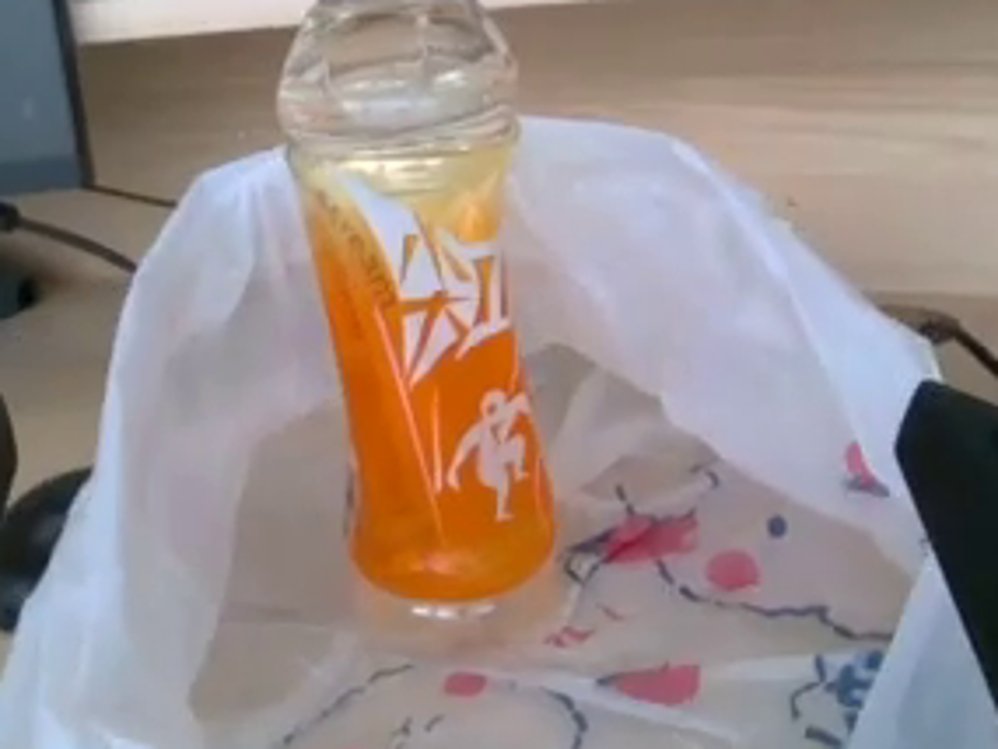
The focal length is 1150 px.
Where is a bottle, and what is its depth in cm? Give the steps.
Position in the image: (397, 89)
Opposite edges: (311, 237), (499, 220)
Apparent span = √((499 - 311)² + (237 - 220)²) = 189 px
Physical span ≈ 5.2 cm
Depth = focal length · physical span / apparent span = 1150 · 5.2 / 189 = 31.6 cm
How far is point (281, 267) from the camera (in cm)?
40.2
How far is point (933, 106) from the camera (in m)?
0.514
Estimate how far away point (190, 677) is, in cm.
32.3
